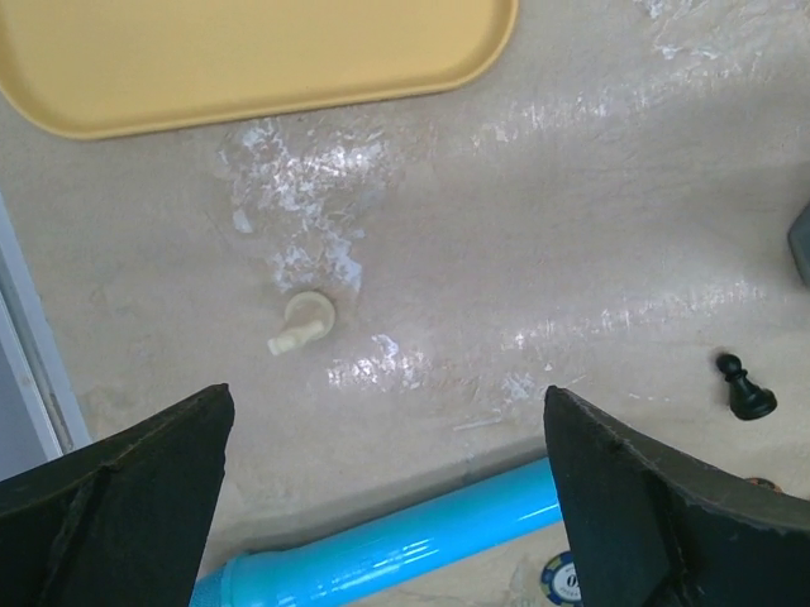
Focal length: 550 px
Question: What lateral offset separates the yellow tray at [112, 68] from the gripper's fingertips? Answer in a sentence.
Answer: Centering the tool tip on the yellow tray calls for a sideways translation of 124 millimetres to the left.

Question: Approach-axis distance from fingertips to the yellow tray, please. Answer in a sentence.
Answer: The yellow tray lies ahead of the gripper tips, along the gripper axis, by 153 millimetres.

